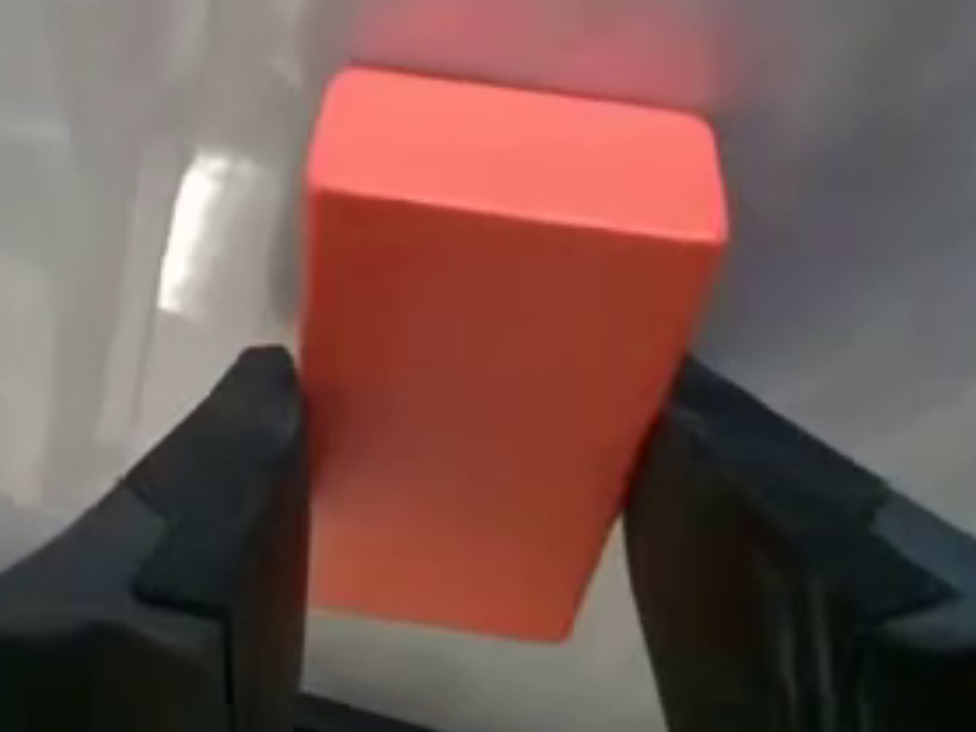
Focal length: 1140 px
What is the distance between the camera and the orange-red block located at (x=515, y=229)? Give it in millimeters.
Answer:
76mm
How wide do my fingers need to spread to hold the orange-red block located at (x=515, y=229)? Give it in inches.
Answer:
1.1in
